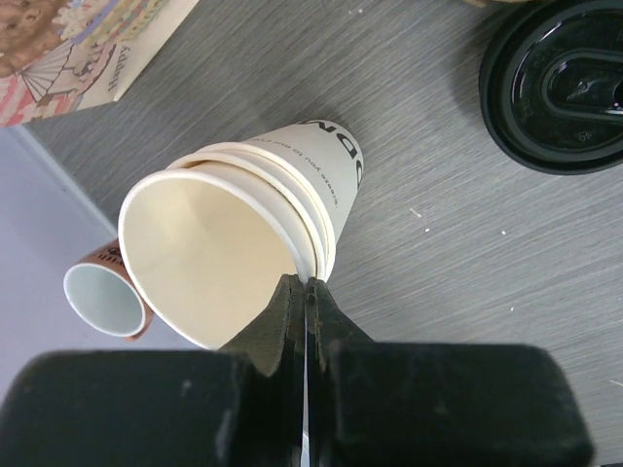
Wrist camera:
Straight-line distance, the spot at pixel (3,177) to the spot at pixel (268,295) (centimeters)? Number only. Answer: 32.6
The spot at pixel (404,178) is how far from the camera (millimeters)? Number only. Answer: 284
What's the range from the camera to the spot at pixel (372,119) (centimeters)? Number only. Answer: 26.9
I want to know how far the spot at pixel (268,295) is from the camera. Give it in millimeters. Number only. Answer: 188
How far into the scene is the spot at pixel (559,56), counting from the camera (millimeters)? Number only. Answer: 176
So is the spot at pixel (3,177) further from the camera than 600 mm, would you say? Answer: No
